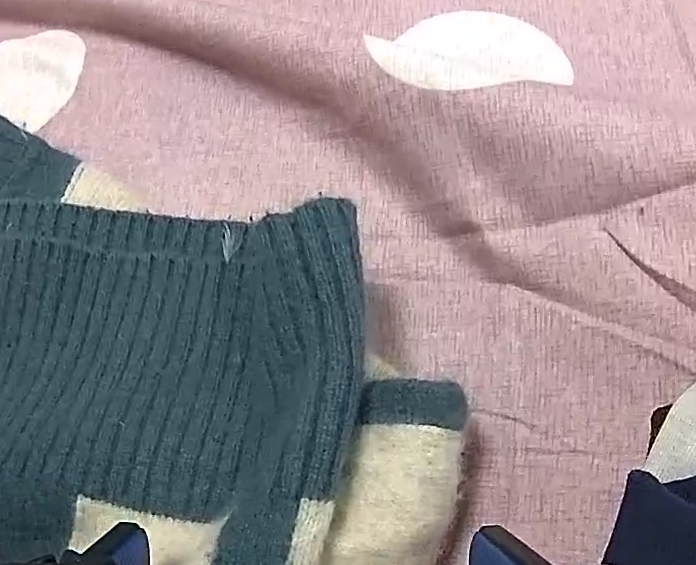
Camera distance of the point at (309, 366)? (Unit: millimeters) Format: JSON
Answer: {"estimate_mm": 162}
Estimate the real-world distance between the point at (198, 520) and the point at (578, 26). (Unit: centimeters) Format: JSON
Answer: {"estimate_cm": 19.1}
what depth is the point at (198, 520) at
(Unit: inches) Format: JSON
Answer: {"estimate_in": 6.3}
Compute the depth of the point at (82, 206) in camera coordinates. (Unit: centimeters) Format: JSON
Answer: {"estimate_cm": 20.9}
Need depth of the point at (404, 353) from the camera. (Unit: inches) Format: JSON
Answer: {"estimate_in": 7.8}
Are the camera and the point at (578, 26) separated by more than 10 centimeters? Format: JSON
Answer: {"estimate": true}
